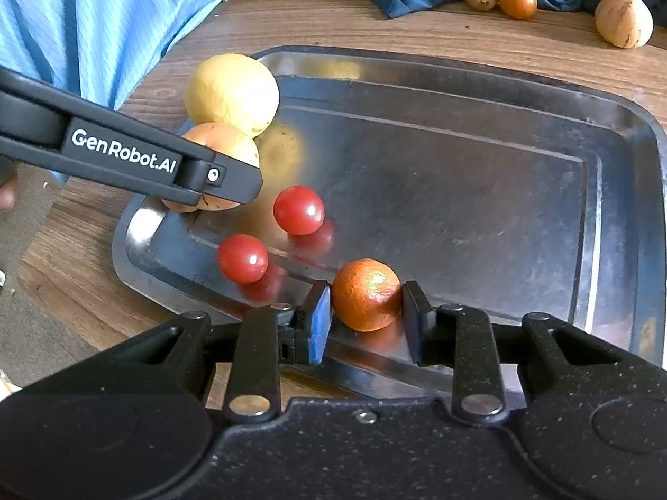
If the gripper fingers can only open to 15 mm, is the red cherry tomato at column 298, row 207 too wide to fit between them? yes
To get the yellow lemon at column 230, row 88 to the red cherry tomato at column 298, row 207, which way does it have to go in the frame: down or up? down
hey, quick one: if someone slid the yellow lemon over to the orange fruit at column 366, row 298, would it be getting closer to the camera or farther from it? closer
Which side of the image would the metal tray at column 515, row 193 move toward on its way to the yellow lemon, the left or the right? left
